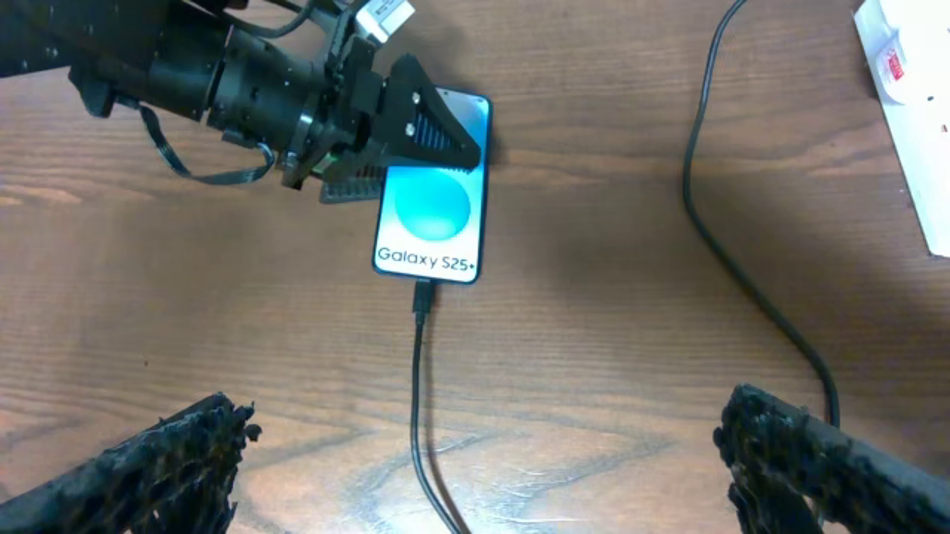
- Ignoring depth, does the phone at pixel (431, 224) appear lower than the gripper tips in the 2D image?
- no
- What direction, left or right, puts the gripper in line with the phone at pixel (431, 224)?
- left
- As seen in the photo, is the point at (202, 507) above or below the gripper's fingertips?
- below
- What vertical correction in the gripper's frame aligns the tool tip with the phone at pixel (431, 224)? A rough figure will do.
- 5 centimeters down
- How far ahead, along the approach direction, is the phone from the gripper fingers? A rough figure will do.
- 26 centimeters
